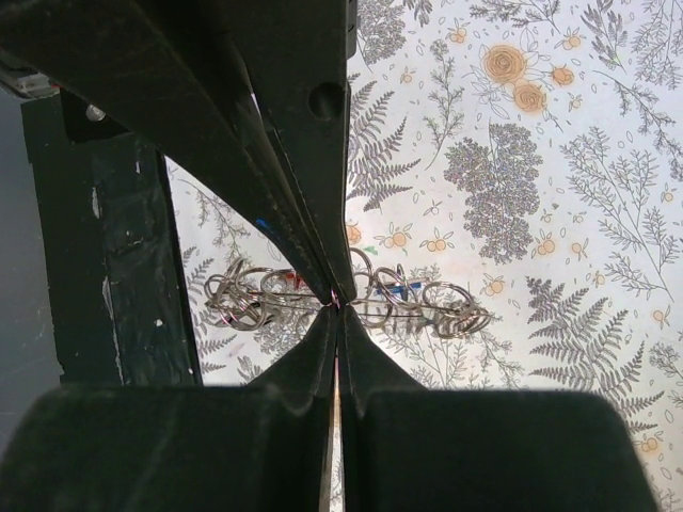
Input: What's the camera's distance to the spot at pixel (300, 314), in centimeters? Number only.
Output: 36.9
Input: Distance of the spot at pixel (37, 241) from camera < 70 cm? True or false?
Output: True.
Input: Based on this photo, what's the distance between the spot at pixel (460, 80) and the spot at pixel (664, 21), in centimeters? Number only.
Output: 20.2
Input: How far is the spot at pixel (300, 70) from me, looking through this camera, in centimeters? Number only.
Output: 8.1
